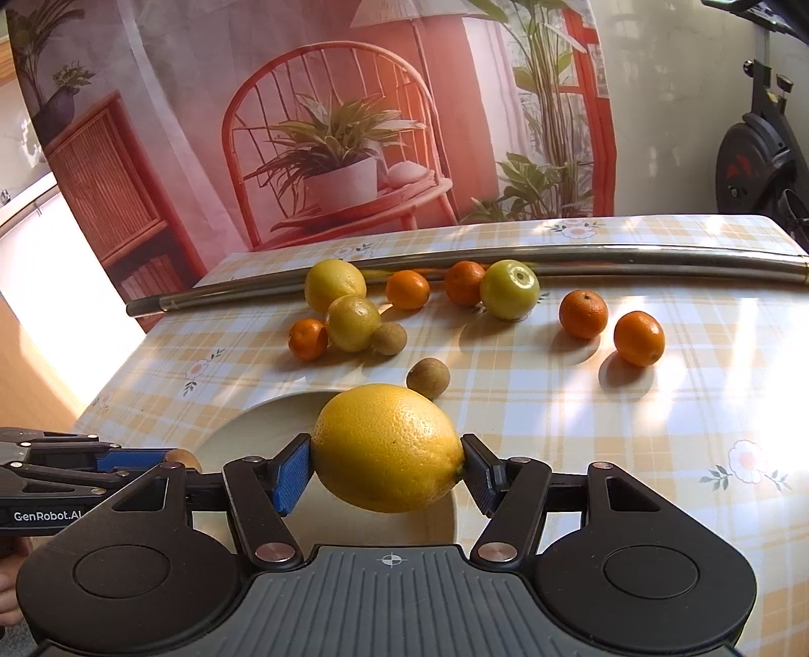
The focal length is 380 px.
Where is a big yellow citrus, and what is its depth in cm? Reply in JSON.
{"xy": [386, 448], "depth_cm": 11.7}
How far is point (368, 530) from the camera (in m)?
0.191
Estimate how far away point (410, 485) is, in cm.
11.5
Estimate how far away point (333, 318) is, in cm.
29.8
